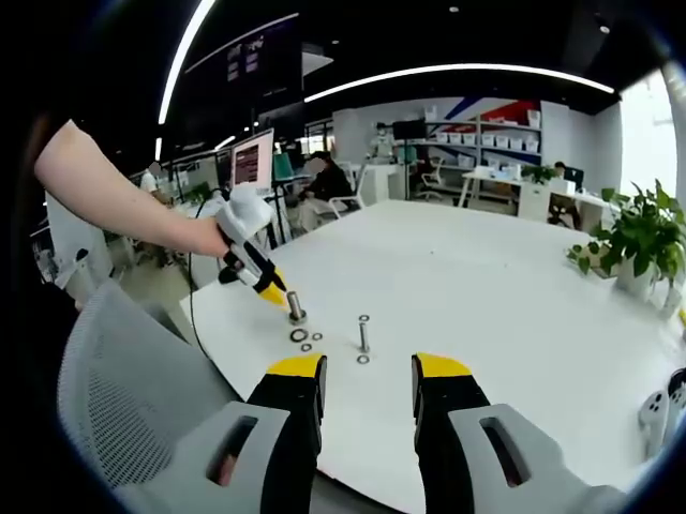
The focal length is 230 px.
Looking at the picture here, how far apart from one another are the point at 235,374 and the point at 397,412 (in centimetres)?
26.1

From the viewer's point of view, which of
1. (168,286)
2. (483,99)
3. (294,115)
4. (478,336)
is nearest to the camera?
(478,336)

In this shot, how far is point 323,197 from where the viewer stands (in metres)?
2.54

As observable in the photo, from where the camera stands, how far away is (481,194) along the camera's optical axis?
4181 millimetres

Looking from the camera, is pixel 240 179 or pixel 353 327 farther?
pixel 240 179

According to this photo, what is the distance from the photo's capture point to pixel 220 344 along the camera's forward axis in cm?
35.5

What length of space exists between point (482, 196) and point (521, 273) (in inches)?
178.86

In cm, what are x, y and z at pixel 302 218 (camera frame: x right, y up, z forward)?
(-70.1, 44.1, 261.5)

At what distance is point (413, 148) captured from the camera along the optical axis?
401.0 centimetres

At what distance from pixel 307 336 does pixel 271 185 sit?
1.918 ft

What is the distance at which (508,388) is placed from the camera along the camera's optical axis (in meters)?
0.23

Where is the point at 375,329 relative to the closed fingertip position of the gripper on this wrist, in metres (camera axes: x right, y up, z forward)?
(0.014, -0.076, 0.264)

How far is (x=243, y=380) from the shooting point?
0.29m

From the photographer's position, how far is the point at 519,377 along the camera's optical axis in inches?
9.64

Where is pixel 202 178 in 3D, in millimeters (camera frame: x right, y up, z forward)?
(-3651, 1778, 4012)

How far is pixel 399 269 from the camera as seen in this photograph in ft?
1.91

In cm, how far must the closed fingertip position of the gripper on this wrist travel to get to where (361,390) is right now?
20.0

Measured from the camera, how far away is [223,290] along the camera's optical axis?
1.747ft

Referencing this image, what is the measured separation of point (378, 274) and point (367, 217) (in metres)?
0.50

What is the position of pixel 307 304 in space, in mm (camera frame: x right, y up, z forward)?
(-117, -105, 469)

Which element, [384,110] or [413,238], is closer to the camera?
[413,238]

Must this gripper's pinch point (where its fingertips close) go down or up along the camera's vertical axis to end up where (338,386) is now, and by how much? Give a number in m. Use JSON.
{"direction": "down", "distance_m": 0.131}

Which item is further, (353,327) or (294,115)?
(294,115)

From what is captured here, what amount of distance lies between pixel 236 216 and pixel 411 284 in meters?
0.39

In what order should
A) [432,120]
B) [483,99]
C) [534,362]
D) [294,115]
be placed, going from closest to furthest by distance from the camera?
[534,362] → [294,115] → [483,99] → [432,120]

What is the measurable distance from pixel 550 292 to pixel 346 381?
1.649 ft

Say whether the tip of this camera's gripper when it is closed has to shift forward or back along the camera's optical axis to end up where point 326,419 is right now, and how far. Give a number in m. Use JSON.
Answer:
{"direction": "forward", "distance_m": 0.107}
